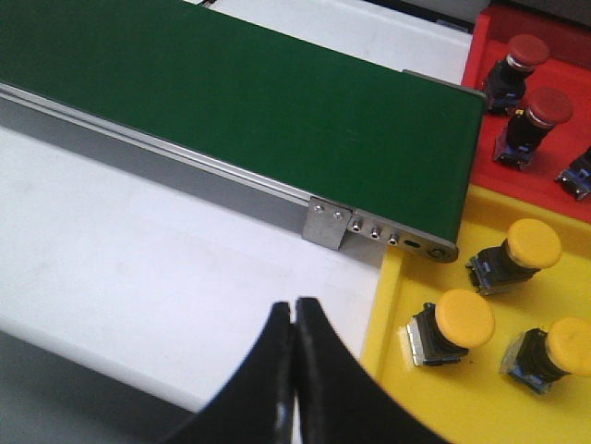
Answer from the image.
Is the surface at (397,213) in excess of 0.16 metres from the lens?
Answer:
Yep.
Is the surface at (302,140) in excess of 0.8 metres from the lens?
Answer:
Nope.
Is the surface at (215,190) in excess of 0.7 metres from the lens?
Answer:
Nope.
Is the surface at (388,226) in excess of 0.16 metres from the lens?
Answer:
Yep.
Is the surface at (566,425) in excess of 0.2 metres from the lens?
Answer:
Yep.
